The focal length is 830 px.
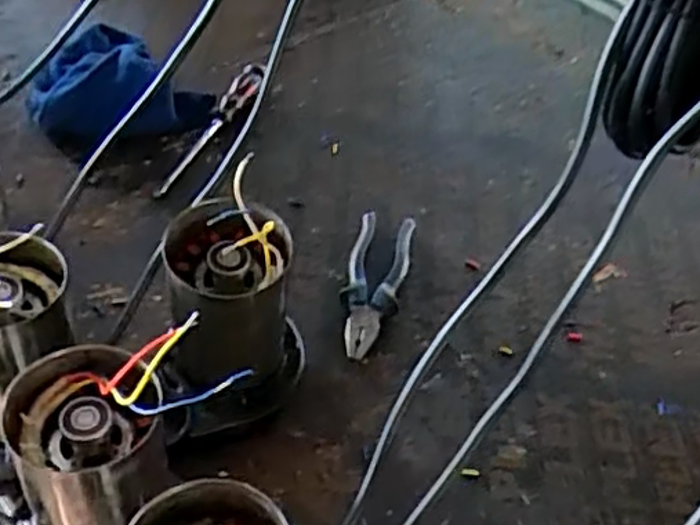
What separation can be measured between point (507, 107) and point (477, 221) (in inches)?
9.47

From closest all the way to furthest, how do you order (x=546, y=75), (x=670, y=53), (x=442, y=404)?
(x=670, y=53) → (x=442, y=404) → (x=546, y=75)

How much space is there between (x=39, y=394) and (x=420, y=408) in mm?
334

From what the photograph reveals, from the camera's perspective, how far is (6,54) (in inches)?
41.78

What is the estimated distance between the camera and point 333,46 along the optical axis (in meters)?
1.132

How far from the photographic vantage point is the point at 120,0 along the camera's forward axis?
1.138 m

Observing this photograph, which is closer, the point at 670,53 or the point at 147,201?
the point at 670,53

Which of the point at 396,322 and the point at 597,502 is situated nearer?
the point at 597,502

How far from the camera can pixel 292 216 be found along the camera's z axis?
89.8 centimetres

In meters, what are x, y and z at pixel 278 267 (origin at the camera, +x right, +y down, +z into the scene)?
(-0.054, 0.004, 0.634)

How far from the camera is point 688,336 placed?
31.90 inches

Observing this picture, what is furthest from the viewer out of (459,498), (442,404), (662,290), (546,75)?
(546,75)

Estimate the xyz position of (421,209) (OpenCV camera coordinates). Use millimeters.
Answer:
(79, -58, 908)

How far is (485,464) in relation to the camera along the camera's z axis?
27.26 inches

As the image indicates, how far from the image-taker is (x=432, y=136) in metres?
1.012

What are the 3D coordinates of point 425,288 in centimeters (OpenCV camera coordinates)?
(7.6, 2.5, 82.6)

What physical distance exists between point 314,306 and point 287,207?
143 mm

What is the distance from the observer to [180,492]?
1.554ft

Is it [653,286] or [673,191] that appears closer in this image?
[653,286]

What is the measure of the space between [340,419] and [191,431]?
5.03 inches

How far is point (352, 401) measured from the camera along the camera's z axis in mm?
725

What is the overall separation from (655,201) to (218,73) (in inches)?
22.37

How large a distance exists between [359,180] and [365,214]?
0.247ft
